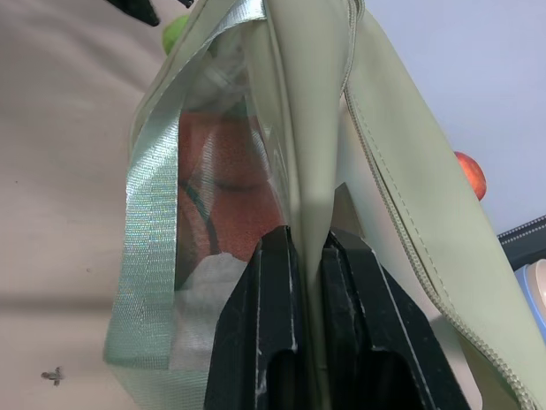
### If I'm looking through this camera, how far away is the surface at [297, 222], in mm? Reply in plain English.
It's 79 millimetres away.

### Checking: how far is the surface at [38, 366] from my camera right now, in mm? Reply in plain English.
Its depth is about 146 millimetres.

### Work out how far the surface at [212, 74] is from the camera's viewpoint. Measure in mm. Reply in plain English.
Estimated at 132 millimetres.

### Please tell me the depth of the surface at [363, 397] as seen from the camera. Measure in mm. Reply in plain English.
Somewhere near 62 millimetres.

### How far into the scene is the surface at [66, 201], counting from the camera, in mm? Reply in plain English.
It's about 194 millimetres away.

